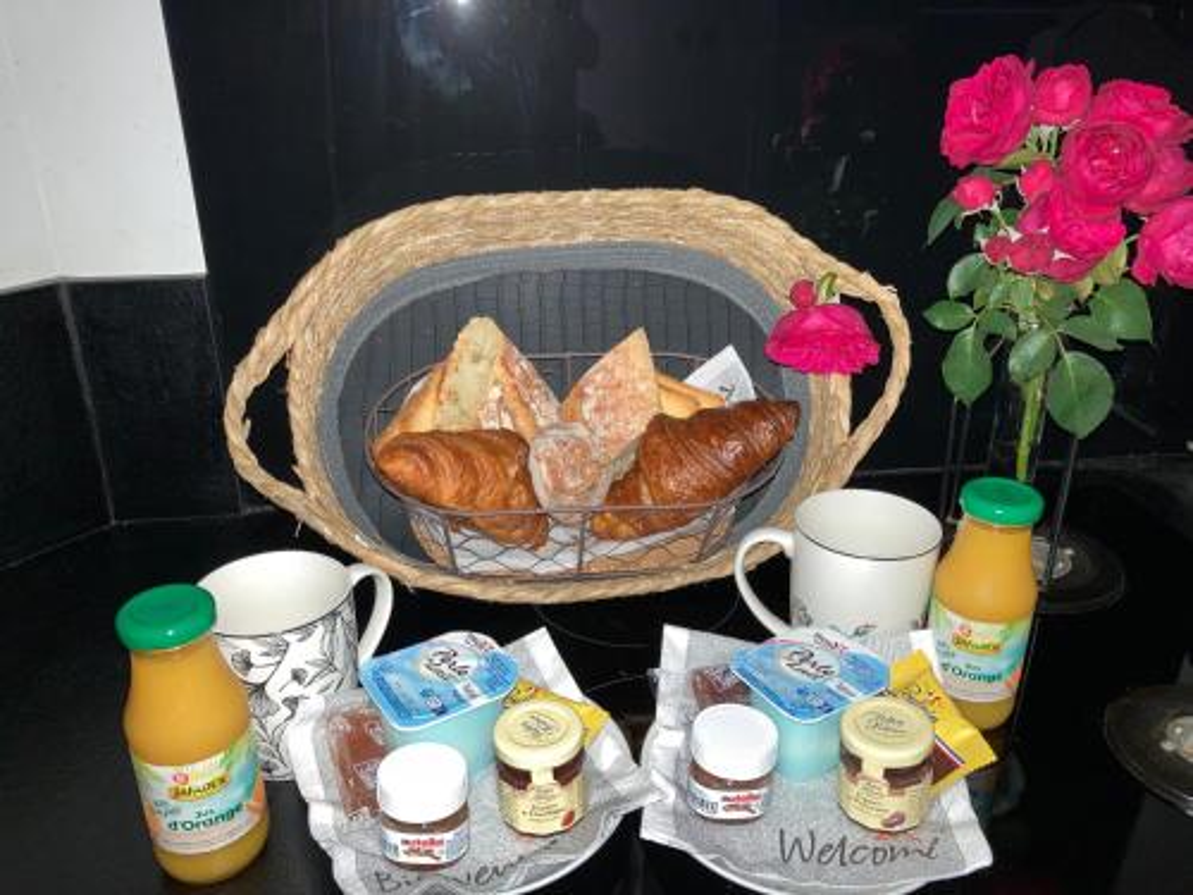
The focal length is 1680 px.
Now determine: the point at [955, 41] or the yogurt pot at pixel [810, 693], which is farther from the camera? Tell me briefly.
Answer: The point at [955, 41] is deeper.
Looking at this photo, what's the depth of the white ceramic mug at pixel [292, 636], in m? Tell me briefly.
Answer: Maybe 0.856 m.
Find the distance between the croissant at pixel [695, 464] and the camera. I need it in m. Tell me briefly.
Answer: Maybe 0.989 m.
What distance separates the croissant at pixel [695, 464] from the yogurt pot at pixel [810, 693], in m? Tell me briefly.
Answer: roughly 0.187 m
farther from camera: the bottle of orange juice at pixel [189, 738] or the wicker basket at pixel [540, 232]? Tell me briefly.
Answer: My answer is the wicker basket.
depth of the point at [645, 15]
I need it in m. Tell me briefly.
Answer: Its depth is about 1.069 m.
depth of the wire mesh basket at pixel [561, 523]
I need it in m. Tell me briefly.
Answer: Looks like 1.028 m.
